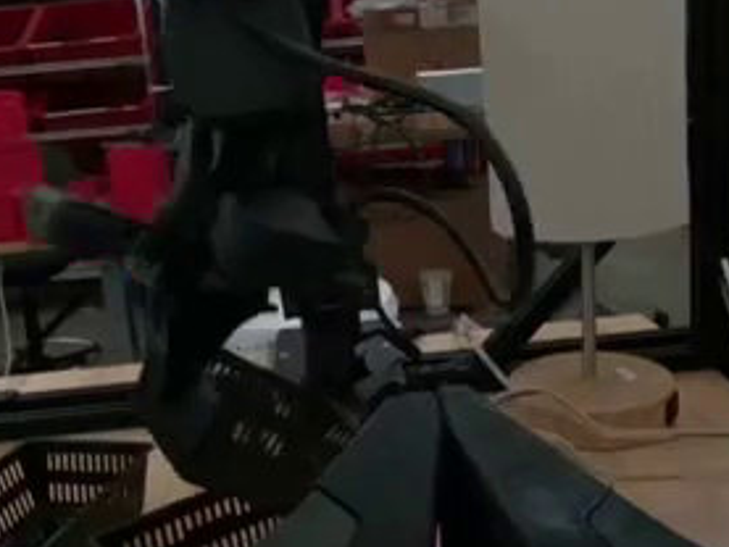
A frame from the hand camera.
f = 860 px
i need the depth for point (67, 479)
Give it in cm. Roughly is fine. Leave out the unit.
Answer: 65
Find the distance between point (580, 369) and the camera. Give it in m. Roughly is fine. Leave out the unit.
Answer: 0.76
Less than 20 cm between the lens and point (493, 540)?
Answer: yes
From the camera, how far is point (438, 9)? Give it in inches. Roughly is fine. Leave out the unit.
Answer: 101
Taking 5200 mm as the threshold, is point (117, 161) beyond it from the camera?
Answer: no
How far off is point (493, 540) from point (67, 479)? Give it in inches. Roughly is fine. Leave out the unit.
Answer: 25
